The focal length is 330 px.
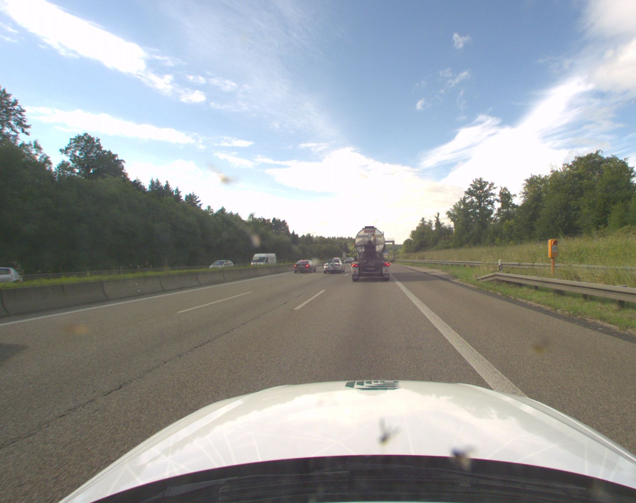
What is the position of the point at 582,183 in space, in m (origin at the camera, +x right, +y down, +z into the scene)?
(49.36, -12.65, 54.23)

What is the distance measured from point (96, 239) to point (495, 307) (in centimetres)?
4533

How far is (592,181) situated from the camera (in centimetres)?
4695

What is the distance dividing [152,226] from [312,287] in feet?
133

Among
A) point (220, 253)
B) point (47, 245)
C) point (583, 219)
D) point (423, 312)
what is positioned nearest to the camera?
point (423, 312)

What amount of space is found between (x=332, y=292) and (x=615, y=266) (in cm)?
1081

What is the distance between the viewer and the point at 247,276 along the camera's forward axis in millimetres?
28888

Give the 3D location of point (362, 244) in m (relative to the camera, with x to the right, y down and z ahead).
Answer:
(3.04, -0.43, 21.05)

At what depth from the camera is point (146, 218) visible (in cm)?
5202

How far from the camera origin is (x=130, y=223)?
1867 inches

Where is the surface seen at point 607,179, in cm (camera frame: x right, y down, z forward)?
(4325, -1064, 4277)

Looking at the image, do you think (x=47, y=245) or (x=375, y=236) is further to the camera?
(x=47, y=245)

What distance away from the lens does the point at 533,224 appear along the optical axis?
2595 inches

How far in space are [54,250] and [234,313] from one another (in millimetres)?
36926

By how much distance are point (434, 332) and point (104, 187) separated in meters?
48.4

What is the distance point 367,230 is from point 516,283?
10.3m

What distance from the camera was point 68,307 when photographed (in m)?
12.8

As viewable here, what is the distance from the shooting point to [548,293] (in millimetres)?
9576

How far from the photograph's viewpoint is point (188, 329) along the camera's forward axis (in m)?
7.75

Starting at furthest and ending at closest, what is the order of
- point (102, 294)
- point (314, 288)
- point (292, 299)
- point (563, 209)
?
point (563, 209) > point (314, 288) > point (102, 294) > point (292, 299)

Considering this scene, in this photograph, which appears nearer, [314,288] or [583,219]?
[314,288]

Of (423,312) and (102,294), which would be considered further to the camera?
(102,294)

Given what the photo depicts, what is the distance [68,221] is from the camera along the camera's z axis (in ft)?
136
